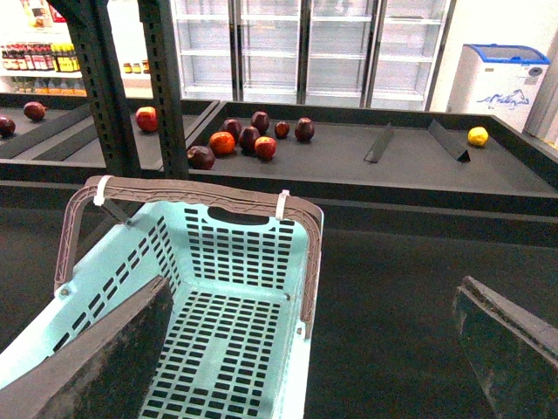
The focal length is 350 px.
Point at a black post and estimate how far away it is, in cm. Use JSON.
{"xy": [85, 17], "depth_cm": 69.5}
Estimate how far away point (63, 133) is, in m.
1.441
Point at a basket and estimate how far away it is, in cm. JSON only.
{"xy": [233, 360], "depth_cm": 53.0}
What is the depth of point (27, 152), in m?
1.256
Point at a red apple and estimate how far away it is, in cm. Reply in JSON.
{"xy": [266, 146], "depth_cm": 117.8}
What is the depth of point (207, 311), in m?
0.605
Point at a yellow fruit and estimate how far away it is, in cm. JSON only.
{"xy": [477, 134], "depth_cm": 131.5}
